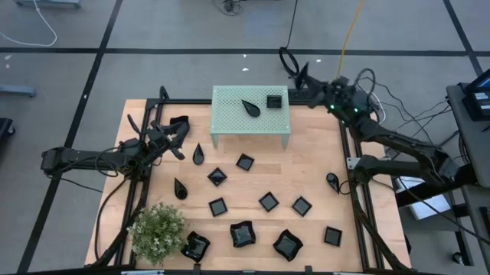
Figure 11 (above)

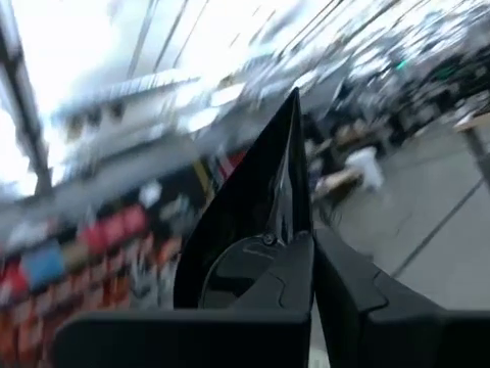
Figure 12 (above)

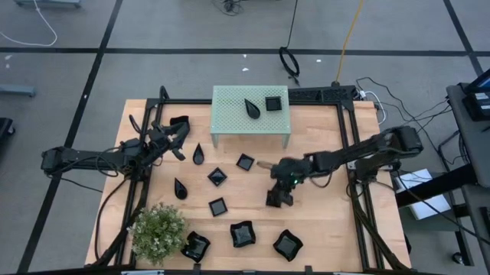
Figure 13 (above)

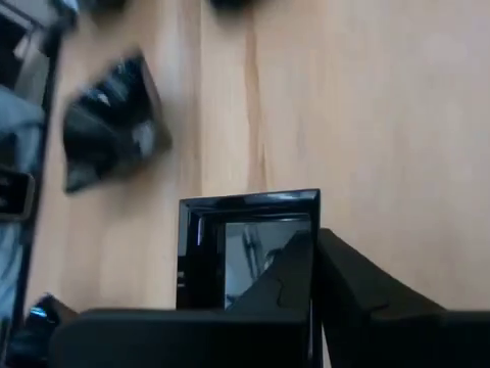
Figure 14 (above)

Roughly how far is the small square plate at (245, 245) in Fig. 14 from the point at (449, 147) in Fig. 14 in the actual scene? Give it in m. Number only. 0.1
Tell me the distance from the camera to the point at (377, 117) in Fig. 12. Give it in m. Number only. 5.3
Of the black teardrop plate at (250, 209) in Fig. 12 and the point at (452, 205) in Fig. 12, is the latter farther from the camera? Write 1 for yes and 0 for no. 1
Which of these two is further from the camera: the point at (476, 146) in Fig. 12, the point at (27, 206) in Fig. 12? point at (27, 206) in Fig. 12
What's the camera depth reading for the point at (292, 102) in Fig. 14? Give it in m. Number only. 0.2
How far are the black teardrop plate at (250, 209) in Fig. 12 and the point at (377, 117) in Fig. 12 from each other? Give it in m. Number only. 5.8
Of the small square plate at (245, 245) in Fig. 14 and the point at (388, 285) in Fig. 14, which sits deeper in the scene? small square plate at (245, 245) in Fig. 14
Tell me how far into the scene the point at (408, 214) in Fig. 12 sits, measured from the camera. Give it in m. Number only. 3.3
